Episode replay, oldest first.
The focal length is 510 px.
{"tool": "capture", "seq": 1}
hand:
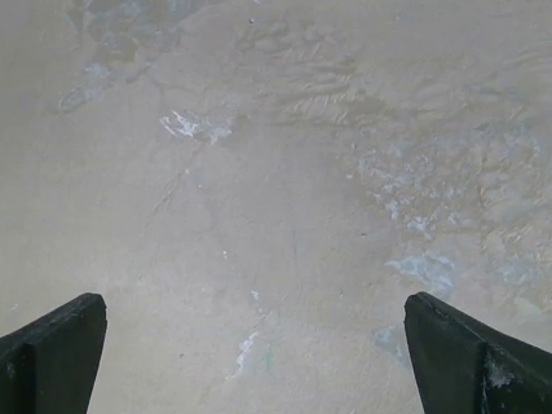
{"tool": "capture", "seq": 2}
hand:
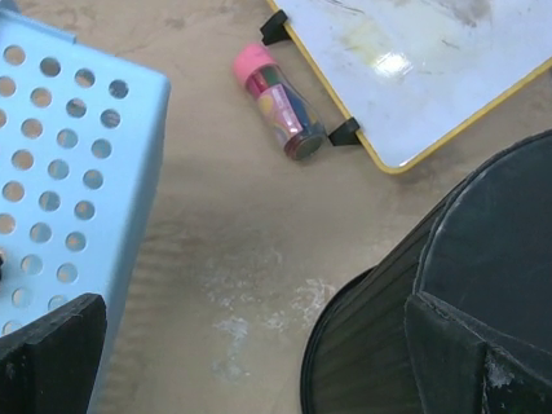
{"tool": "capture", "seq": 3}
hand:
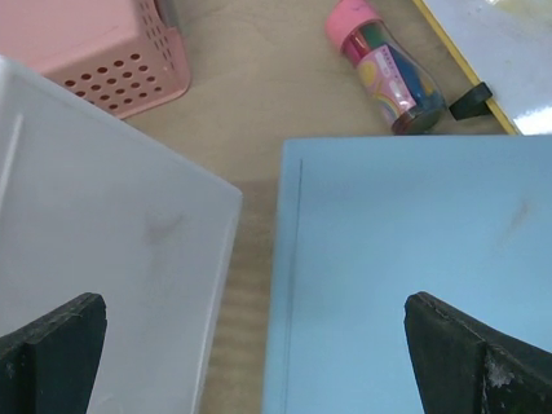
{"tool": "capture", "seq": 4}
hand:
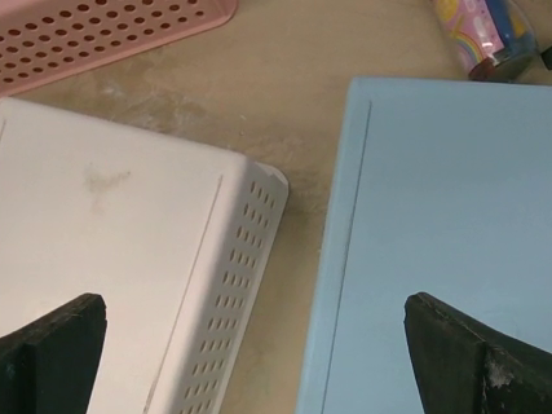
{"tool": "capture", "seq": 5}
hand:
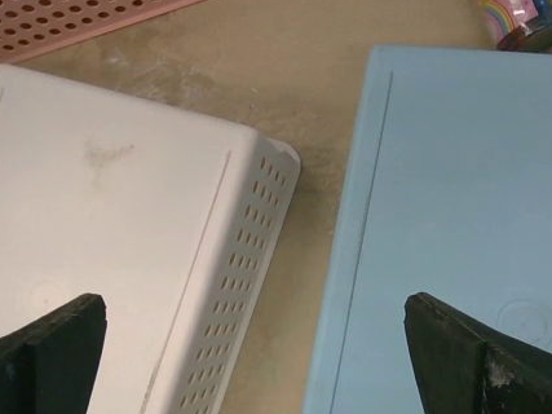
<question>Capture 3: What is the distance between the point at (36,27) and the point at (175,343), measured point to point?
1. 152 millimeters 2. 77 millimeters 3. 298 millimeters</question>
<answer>3</answer>
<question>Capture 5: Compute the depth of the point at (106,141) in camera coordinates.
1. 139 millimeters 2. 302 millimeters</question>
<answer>2</answer>
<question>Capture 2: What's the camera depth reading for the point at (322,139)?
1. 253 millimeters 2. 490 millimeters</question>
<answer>2</answer>
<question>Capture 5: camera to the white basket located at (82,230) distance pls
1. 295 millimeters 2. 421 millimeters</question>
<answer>1</answer>
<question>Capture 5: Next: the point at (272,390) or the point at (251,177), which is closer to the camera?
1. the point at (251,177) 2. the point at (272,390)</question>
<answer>1</answer>
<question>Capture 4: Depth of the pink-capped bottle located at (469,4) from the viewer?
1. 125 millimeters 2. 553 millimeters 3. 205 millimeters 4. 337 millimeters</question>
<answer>4</answer>
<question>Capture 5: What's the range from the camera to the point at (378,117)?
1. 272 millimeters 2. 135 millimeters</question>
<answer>1</answer>
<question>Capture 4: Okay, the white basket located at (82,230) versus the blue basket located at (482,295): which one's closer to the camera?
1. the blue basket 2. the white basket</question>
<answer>1</answer>
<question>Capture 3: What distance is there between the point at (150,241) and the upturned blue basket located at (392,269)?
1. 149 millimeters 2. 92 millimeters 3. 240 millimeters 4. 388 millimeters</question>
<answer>1</answer>
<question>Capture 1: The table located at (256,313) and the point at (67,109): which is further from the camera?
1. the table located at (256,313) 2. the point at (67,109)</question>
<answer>2</answer>
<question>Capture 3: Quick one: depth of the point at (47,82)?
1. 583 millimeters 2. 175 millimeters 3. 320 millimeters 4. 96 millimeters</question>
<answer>2</answer>
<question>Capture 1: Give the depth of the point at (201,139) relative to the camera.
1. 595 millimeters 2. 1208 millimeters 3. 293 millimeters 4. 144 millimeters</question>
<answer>3</answer>
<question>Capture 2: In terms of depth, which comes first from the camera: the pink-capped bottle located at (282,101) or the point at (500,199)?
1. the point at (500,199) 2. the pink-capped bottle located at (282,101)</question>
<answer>1</answer>
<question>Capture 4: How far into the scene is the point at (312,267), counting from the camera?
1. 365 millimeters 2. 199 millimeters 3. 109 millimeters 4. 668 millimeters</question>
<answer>1</answer>
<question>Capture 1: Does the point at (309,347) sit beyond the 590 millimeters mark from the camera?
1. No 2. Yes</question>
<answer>1</answer>
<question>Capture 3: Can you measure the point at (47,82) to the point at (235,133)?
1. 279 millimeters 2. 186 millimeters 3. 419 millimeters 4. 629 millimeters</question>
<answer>1</answer>
